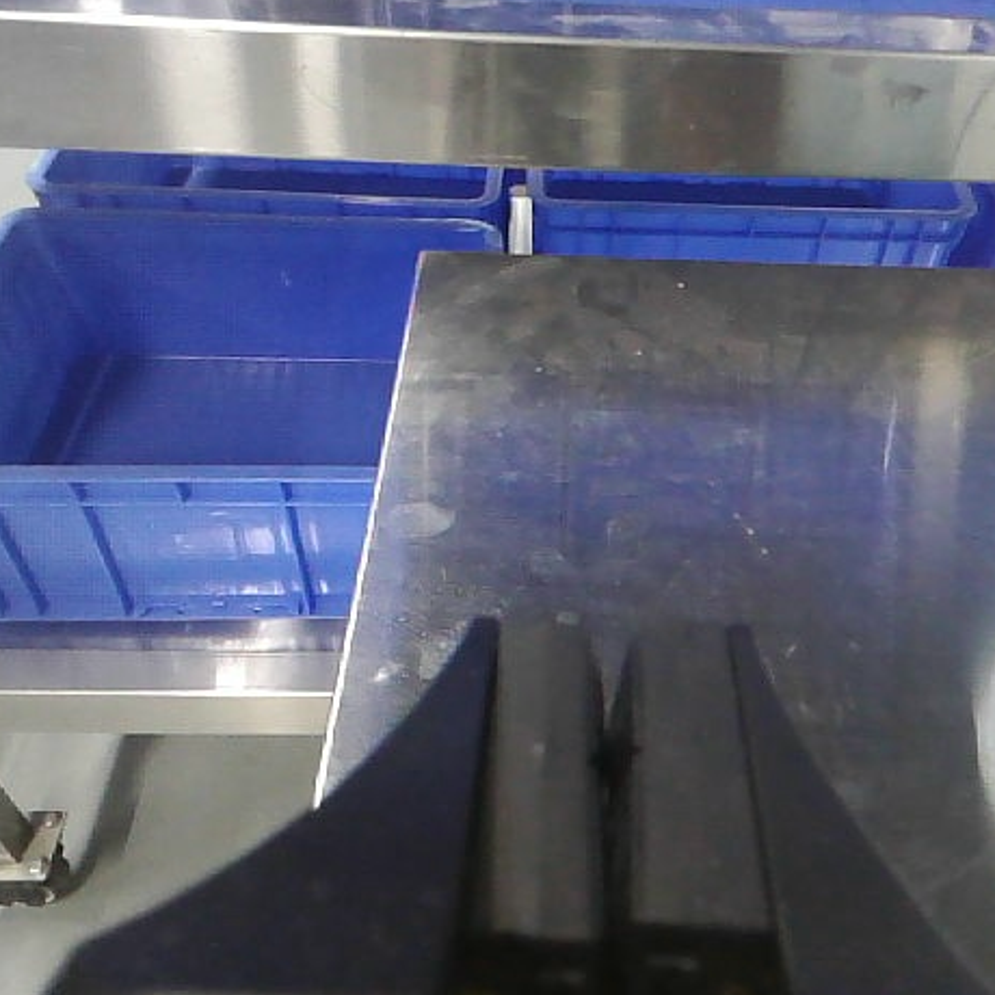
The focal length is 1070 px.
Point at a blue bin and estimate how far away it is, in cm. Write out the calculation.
Pixel: (68, 176)
Edge pixels: (29, 175), (504, 198)
Size in the image = sqrt((504 - 29)**2 + (198 - 175)**2) = 476 px
Physical size ~ 41.3 cm
Distance from the camera = focal length * physical size / size in the image = 1070 * 41.3 / 476 = 92.8 cm
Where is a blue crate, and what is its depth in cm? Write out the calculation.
Pixel: (154, 392)
Edge pixels: (205, 217), (205, 617)
Size in the image = 617 - 217 = 400 px
Physical size ~ 34.2 cm
Distance from the camera = focal length * physical size / size in the image = 1070 * 34.2 / 400 = 91.5 cm
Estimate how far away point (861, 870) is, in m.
0.079
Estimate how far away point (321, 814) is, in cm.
8.2
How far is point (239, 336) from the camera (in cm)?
99.6
